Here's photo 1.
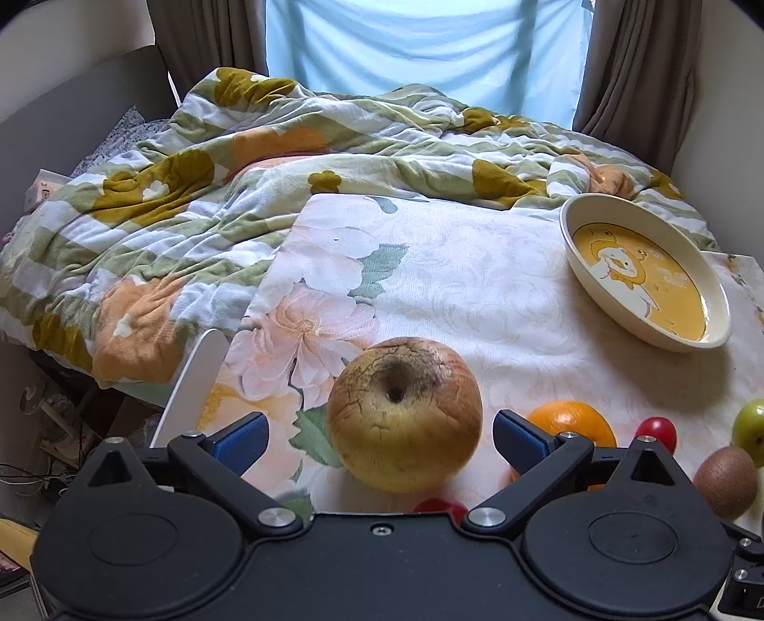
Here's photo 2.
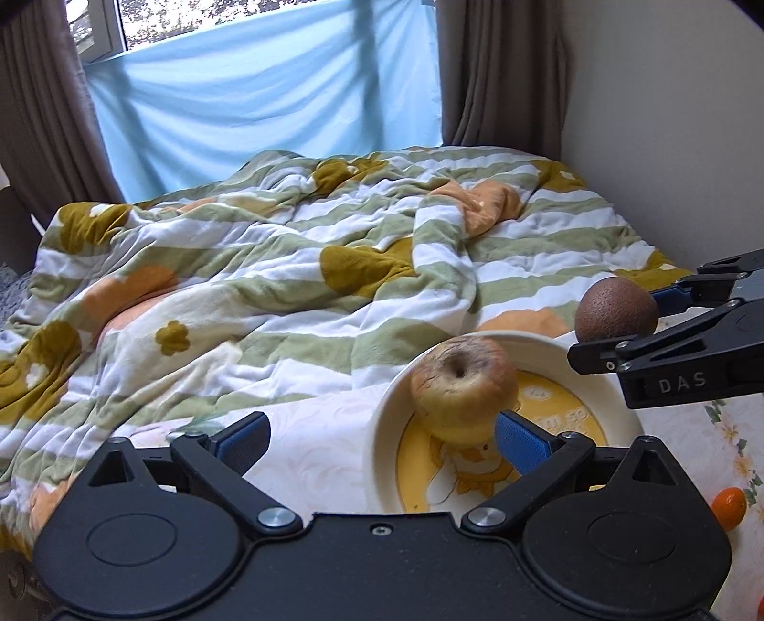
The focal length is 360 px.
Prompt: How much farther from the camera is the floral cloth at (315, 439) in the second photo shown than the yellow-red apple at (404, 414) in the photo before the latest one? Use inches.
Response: 4.8 inches.

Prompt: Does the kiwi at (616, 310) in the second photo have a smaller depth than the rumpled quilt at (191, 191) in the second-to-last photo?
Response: Yes.

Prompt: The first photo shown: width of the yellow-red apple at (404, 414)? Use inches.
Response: 2.6 inches.

